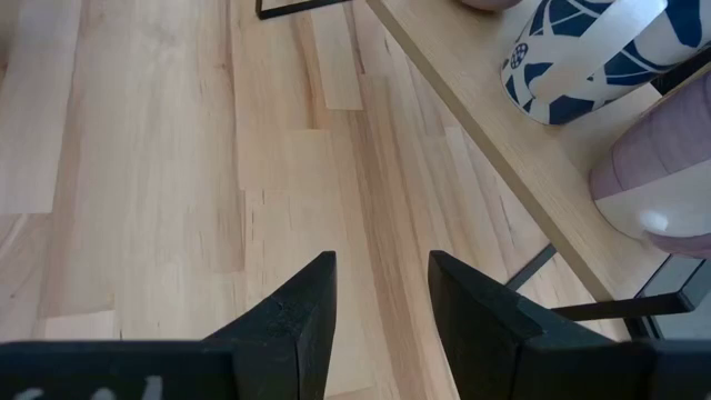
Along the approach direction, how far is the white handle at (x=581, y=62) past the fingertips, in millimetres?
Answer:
approximately 105 mm
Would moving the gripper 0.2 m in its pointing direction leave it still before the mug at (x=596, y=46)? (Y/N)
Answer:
N
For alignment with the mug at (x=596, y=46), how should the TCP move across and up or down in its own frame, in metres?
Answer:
right 0.103 m; up 0.066 m
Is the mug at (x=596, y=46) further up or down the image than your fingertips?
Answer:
up
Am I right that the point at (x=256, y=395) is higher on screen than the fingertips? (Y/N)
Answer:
N
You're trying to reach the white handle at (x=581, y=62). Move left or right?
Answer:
right
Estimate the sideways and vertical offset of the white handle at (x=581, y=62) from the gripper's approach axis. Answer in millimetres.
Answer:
right 108 mm; up 59 mm
